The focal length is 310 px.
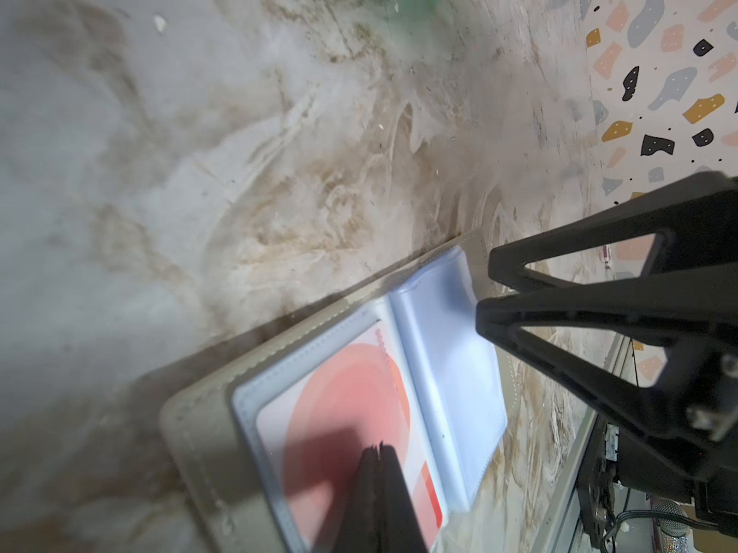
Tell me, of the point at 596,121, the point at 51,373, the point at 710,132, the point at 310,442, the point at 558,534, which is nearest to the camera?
the point at 51,373

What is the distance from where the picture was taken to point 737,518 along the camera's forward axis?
9.13 inches

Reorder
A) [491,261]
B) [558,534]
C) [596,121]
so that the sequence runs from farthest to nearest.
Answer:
[596,121], [558,534], [491,261]

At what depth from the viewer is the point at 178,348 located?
2.91 inches

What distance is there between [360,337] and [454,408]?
0.185 ft

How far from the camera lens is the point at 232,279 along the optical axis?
8.4cm

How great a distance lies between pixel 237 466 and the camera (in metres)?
0.074

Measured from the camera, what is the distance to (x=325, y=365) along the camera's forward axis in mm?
93

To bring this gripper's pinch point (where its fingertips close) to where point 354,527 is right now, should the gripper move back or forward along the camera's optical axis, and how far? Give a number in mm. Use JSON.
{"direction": "back", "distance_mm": 29}

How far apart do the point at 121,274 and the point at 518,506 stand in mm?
232

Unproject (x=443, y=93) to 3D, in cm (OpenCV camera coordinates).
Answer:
(4.0, -9.1, 16.9)

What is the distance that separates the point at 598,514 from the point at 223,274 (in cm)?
36.7

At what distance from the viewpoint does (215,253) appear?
82mm

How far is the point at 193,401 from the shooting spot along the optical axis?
7.2 cm

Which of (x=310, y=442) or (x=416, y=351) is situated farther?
(x=416, y=351)

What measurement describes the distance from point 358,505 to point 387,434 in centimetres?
3.8

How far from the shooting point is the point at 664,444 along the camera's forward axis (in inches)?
3.82

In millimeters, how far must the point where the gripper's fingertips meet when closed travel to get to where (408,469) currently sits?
26

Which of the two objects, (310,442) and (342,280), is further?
(342,280)

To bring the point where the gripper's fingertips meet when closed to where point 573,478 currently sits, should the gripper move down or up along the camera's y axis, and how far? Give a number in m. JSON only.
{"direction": "down", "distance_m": 0.111}

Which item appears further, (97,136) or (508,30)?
(508,30)

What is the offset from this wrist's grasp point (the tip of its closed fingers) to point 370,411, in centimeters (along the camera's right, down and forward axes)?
(-0.1, -1.3, 1.0)

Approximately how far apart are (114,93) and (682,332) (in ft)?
0.483

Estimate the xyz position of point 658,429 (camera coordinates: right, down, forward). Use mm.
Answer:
(93, 46, 95)

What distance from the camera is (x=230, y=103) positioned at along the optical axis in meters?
0.089

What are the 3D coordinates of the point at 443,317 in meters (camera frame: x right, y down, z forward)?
(0.033, 0.017, 0.133)

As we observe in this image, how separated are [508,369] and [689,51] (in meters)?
0.581
